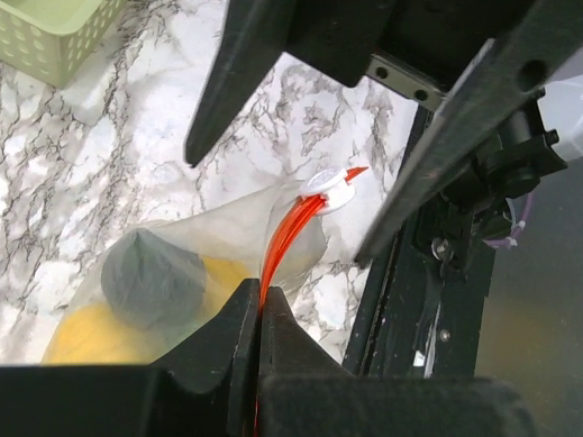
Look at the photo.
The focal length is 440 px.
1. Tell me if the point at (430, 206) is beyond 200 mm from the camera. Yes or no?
yes
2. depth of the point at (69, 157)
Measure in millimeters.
378 mm
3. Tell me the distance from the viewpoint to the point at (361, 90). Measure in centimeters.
55.3 cm
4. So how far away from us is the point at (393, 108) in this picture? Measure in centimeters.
56.6 cm
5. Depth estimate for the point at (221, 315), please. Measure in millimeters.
109 mm
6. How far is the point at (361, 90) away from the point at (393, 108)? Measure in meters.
0.049 m
